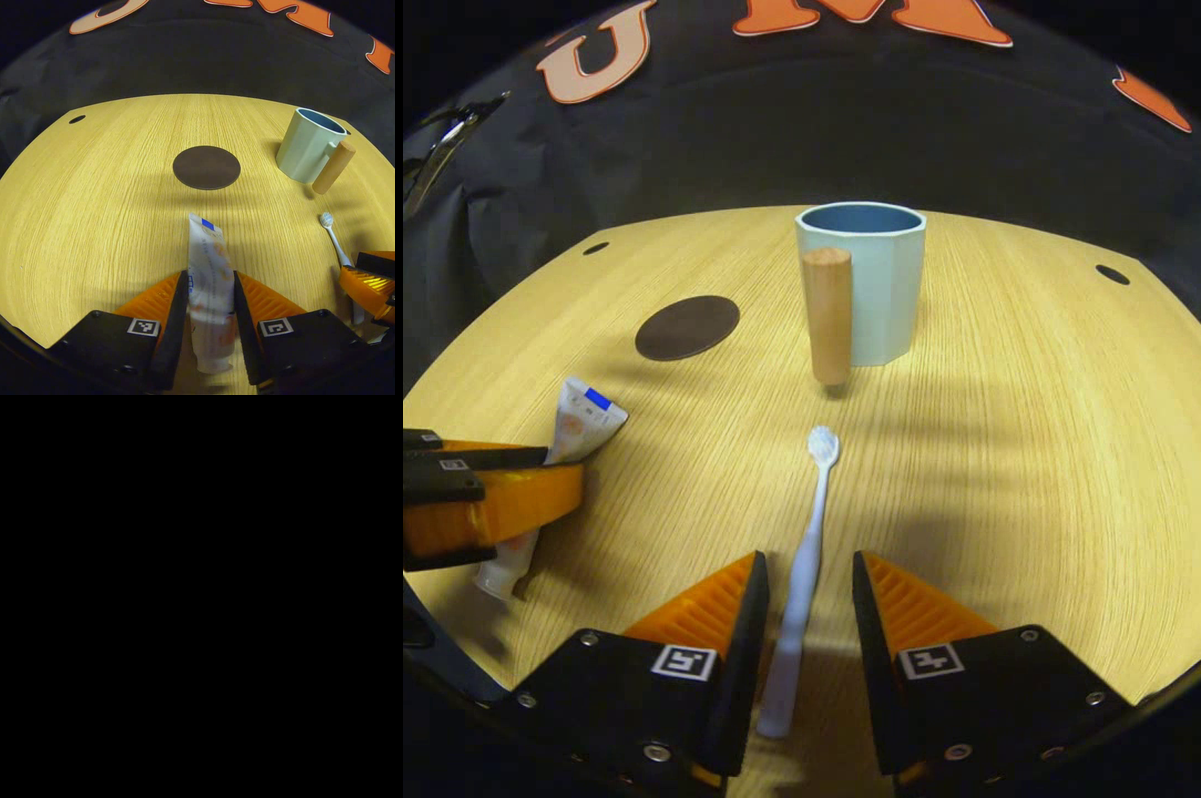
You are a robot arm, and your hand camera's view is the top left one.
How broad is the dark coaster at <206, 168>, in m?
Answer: 0.086
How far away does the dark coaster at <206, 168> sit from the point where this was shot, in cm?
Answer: 21.4
